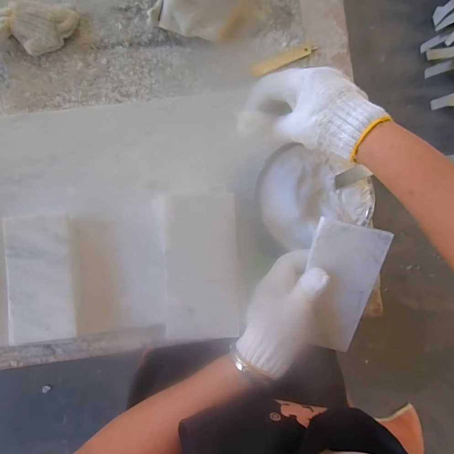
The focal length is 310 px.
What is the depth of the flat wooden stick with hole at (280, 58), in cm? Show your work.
Endpoints: (250, 73), (313, 45)
True size ~ 10.0 cm
Size in the image = sqrt((313 - 250)**2 + (73 - 45)**2) = 69 px
Distance = focal length * true size / size in the image = 310 * 10.0 / 69 = 44.9 cm
